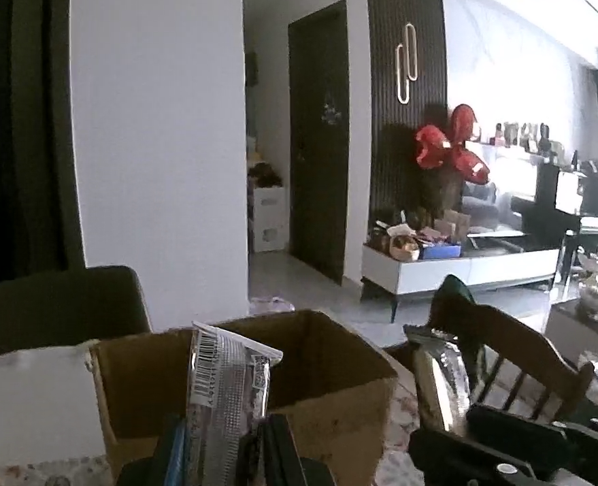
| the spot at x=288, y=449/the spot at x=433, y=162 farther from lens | The spot at x=433, y=162 |
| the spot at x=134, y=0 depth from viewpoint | 4 ft |
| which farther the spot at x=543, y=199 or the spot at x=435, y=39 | The spot at x=543, y=199 |
